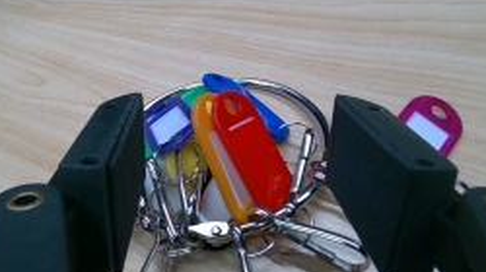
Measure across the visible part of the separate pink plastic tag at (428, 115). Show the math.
Actual size ≈ 2.1 cm
Endpoints: (412, 101), (458, 140)
Size in the image = √((458 − 412)² + (140 − 101)²) = 60 px
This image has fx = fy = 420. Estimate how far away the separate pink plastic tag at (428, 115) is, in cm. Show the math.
Depth = focal length × actual size ÷ size in the image = 420 × 2.1 ÷ 60 = 14.7 cm
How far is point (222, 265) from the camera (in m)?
0.139
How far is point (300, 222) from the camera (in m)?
0.145
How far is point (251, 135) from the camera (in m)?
0.147
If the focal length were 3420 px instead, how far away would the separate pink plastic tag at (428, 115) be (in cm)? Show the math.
Depth = focal length × actual size ÷ size in the image = 3420 × 2.1 ÷ 60 = 119.7 cm
